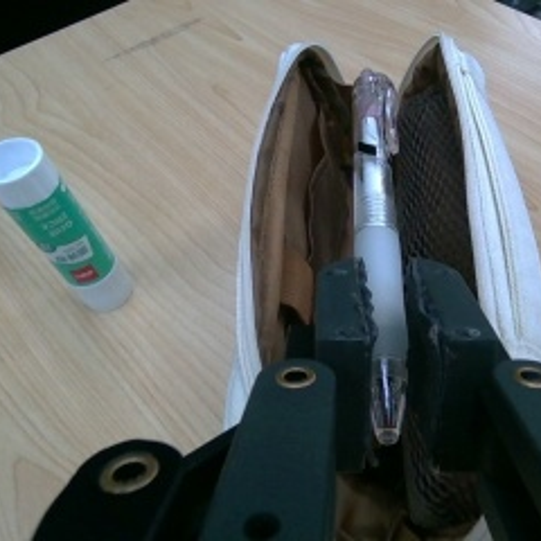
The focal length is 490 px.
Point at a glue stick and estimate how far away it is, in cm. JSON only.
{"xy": [14, 170], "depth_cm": 18.3}
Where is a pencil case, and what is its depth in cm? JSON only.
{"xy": [314, 231], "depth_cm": 18.3}
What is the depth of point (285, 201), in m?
0.16
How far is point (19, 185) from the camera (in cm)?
18.3
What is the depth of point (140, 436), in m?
0.22
